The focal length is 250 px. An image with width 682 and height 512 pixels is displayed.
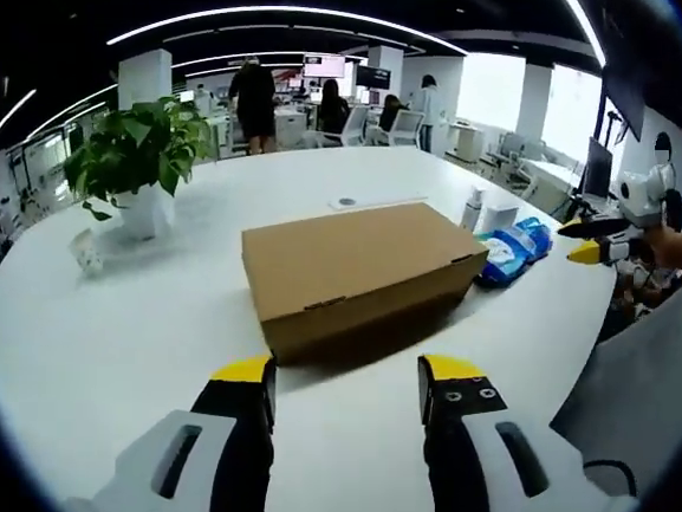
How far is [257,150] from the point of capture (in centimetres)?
262.0

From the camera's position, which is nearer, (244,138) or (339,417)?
(339,417)

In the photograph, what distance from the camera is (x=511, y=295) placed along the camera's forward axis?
14.09 inches

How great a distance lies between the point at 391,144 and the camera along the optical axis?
2.850 metres

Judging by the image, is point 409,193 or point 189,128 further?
point 409,193

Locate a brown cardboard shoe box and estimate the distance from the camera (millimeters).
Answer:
[354,269], 260 millimeters

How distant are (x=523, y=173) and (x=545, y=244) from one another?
3634mm

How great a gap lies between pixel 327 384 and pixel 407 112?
3.175 metres

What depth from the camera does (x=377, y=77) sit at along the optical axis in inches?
124.43

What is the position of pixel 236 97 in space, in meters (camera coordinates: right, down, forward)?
(-1.148, -1.702, 2.140)

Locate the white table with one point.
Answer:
[104, 345]

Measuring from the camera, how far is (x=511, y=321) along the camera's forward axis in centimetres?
31.3

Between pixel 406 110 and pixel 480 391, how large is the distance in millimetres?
3243

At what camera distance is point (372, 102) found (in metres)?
3.474

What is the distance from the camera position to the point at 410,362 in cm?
26.9

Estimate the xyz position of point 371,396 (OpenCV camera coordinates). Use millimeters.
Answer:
(31, 150, 234)

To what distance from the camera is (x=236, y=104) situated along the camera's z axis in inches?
87.92

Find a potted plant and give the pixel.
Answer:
(138,162)

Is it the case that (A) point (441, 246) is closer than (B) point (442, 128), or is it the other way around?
(A) point (441, 246)

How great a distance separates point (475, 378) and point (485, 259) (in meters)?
0.269
